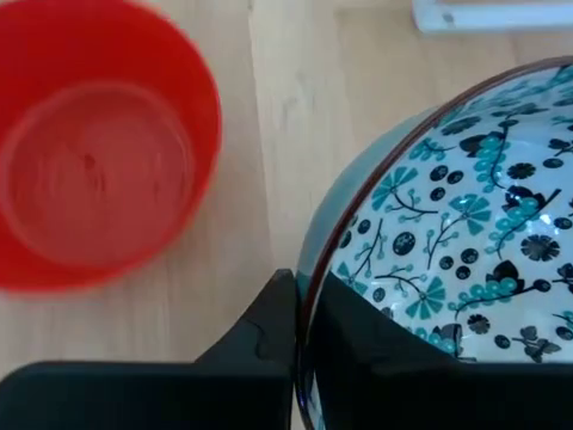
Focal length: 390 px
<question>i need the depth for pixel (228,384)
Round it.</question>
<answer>3 cm</answer>
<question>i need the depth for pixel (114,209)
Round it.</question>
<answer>17 cm</answer>
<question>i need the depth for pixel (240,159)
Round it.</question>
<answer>18 cm</answer>
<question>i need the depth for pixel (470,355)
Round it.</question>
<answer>14 cm</answer>
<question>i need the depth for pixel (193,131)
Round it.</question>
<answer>17 cm</answer>
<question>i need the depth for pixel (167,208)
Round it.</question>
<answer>17 cm</answer>
